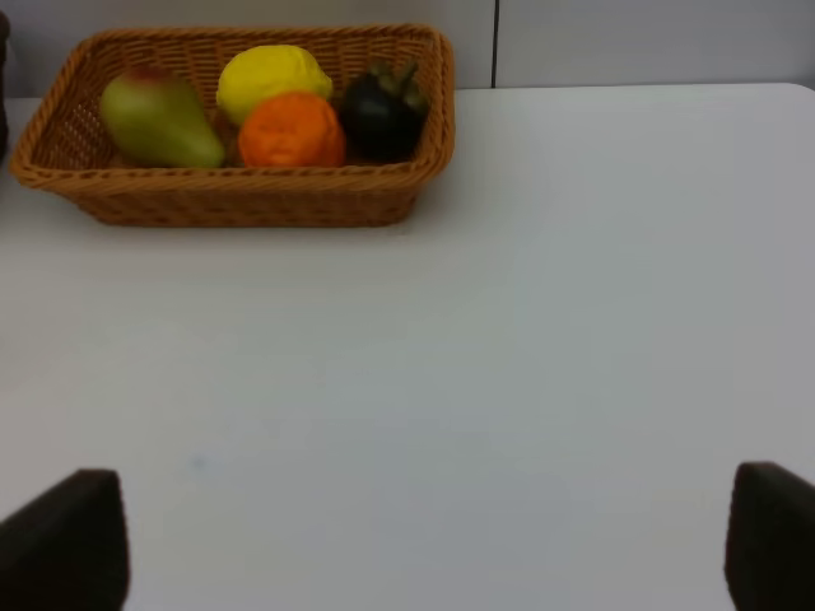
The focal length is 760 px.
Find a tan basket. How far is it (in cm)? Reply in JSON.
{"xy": [229, 196], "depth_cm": 51.9}
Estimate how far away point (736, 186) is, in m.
0.572
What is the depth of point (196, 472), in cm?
43.4
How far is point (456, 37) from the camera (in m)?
0.630
